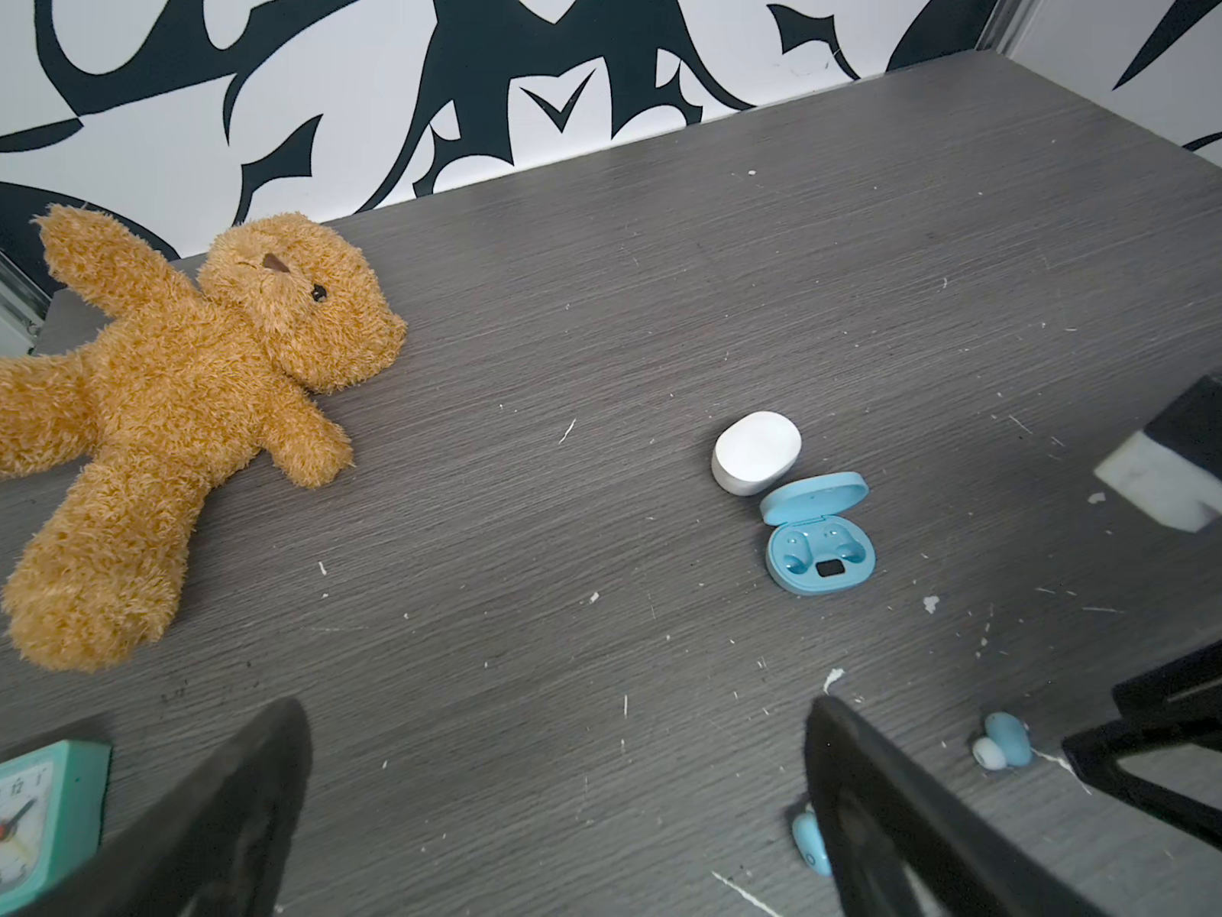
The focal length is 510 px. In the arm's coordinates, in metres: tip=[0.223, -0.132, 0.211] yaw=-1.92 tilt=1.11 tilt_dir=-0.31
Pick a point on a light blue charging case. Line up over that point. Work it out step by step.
Light blue charging case: pixel (819, 549)
Going straight down, the gripper lands at: (578, 806)
Error right in the picture ~ 0.146 m
Error up in the picture ~ 0.115 m
Picture right, in the arm's axes = (cos(yaw), sin(yaw)) = (cos(-1.92), sin(-1.92)) = (-0.342, -0.940)
Picture up, in the arm's axes = (-sin(yaw), cos(yaw)) = (0.940, -0.342)
Move = error right * picture right + error up * picture up = 0.146 * (-0.342, -0.940) + 0.115 * (0.940, -0.342) = (0.058, -0.177) m
Goal = tip + move = (0.223, -0.132) + (0.058, -0.177) = (0.281, -0.309) m
Length of the move = sqrt(0.058**2 + (-0.177)**2) = 0.186 m
Lined up before the move (within 0.02 m)? 0.186 >= 0.02, so no
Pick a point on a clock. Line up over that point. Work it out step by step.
Clock: pixel (14, 832)
Going straight down, the gripper lands at: (578, 806)
Error right in the picture ~ -0.271 m
Error up in the picture ~ -0.008 m
Picture right, in the arm's axes = (cos(yaw), sin(yaw)) = (cos(-1.92), sin(-1.92)) = (-0.342, -0.940)
Picture up, in the arm's axes = (-sin(yaw), cos(yaw)) = (0.940, -0.342)
Move = error right * picture right + error up * picture up = -0.271 * (-0.342, -0.940) + (-0.008) * (0.940, -0.342) = (0.085, 0.257) m
Goal = tip + move = (0.223, -0.132) + (0.085, 0.257) = (0.308, 0.125) m
Length of the move = sqrt(0.085**2 + 0.257**2) = 0.271 m
Lined up before the move (within 0.02 m)? 0.271 >= 0.02, so no
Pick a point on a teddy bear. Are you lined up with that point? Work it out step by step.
Teddy bear: pixel (192, 380)
Going straight down, the gripper lands at: (578, 806)
Error right in the picture ~ -0.239 m
Error up in the picture ~ 0.212 m
Picture right, in the arm's axes = (cos(yaw), sin(yaw)) = (cos(-1.92), sin(-1.92)) = (-0.342, -0.940)
Picture up, in the arm's axes = (-sin(yaw), cos(yaw)) = (0.940, -0.342)
Move = error right * picture right + error up * picture up = -0.239 * (-0.342, -0.940) + 0.212 * (0.940, -0.342) = (0.281, 0.152) m
Goal = tip + move = (0.223, -0.132) + (0.281, 0.152) = (0.504, 0.020) m
Length of the move = sqrt(0.281**2 + 0.152**2) = 0.319 m
Lined up (within 0.02 m)? 0.319 >= 0.02, so no
